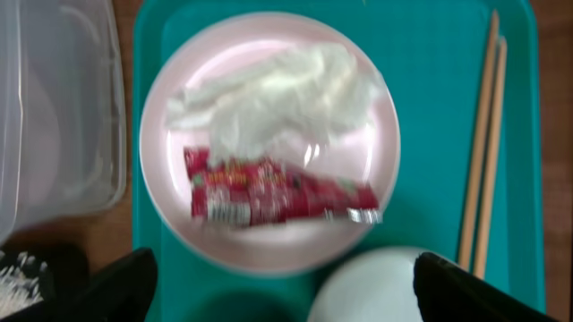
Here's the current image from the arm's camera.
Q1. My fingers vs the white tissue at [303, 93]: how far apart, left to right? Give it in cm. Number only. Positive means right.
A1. +1.3

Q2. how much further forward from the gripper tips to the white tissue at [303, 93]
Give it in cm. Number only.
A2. 15.4

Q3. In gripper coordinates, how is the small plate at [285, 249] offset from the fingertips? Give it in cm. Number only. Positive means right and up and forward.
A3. (-0.1, -8.3, +9.7)

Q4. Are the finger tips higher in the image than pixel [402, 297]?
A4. Yes.

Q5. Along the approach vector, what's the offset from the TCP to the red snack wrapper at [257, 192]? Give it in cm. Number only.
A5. 10.9

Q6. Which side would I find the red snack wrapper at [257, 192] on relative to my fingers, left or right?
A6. left

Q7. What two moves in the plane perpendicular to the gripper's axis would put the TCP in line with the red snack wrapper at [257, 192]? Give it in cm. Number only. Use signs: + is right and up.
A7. (-2.1, -4.1)

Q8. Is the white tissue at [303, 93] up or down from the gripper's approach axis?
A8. up

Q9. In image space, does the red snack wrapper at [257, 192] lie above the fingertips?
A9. Yes.

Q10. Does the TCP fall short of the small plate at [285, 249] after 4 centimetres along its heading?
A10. Yes.

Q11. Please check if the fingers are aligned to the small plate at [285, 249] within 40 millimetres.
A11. No.

